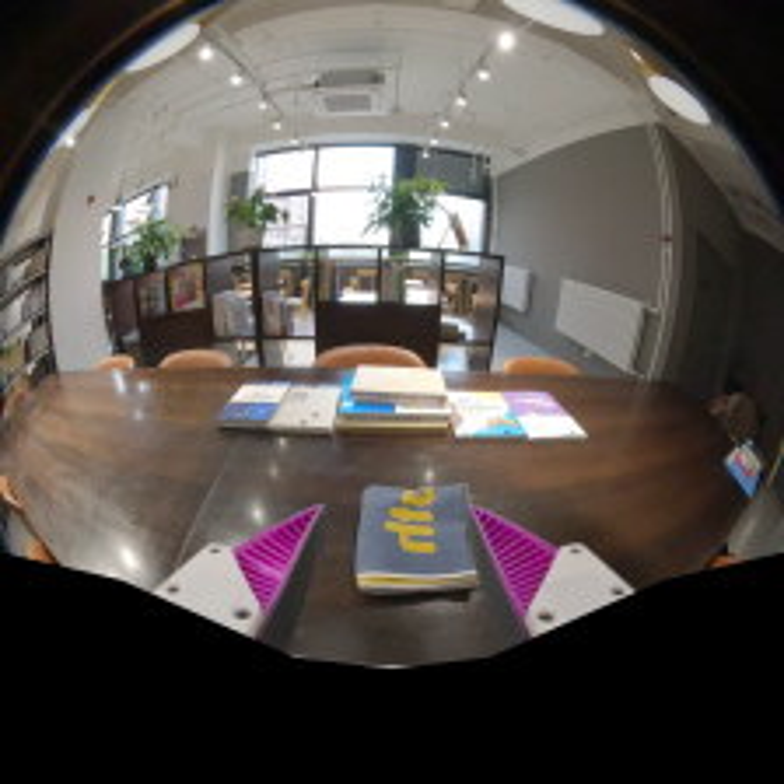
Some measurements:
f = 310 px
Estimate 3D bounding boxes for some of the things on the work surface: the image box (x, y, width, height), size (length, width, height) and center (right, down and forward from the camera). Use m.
1. dark gray book: [354, 483, 126, 112], [0.168, 0.167, 0.051], [0.035, 0.218, 0.411] m

